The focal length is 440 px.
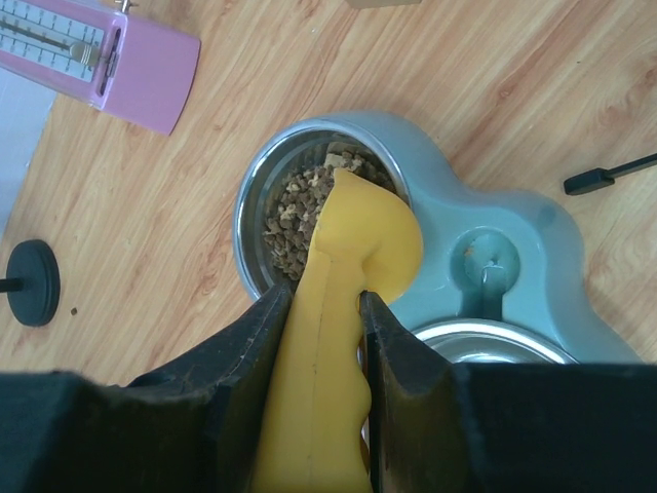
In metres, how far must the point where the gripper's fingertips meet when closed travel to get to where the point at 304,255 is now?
0.14

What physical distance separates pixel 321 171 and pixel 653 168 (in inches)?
7.23

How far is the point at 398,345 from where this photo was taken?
92 millimetres

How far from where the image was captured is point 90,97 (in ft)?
1.22

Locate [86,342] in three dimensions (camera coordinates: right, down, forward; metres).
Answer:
(-0.275, 0.109, 0.509)

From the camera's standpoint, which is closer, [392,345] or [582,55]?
[392,345]

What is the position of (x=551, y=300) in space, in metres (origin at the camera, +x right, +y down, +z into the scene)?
(0.102, 0.025, 0.197)

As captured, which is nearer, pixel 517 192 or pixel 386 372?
pixel 386 372

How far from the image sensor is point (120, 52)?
354 mm

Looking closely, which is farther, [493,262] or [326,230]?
[493,262]

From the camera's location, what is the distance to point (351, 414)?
0.304 feet

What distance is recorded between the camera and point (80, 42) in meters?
0.34

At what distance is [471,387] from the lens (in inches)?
1.28

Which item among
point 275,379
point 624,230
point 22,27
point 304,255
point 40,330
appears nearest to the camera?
point 275,379

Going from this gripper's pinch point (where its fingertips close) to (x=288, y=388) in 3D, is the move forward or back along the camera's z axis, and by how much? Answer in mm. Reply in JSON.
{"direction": "back", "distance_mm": 53}

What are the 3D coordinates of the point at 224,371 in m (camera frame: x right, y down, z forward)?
(-0.019, 0.023, 0.081)

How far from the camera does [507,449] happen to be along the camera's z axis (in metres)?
0.03

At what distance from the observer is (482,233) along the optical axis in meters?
0.21

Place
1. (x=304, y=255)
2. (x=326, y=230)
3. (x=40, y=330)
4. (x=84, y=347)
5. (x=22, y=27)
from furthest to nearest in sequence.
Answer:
1. (x=40, y=330)
2. (x=84, y=347)
3. (x=22, y=27)
4. (x=304, y=255)
5. (x=326, y=230)

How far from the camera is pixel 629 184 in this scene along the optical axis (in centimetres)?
21.8

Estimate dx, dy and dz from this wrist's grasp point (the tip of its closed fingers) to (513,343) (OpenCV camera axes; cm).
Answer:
(8.7, 2.8, 5.2)

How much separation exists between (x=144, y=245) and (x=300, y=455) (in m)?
0.41

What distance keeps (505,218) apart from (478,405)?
0.19 m

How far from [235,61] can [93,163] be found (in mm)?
230

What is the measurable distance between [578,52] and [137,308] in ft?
1.42

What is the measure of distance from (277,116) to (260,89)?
3.1 centimetres

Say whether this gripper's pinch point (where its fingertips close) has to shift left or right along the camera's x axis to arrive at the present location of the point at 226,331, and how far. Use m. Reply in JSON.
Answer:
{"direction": "left", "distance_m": 0.023}
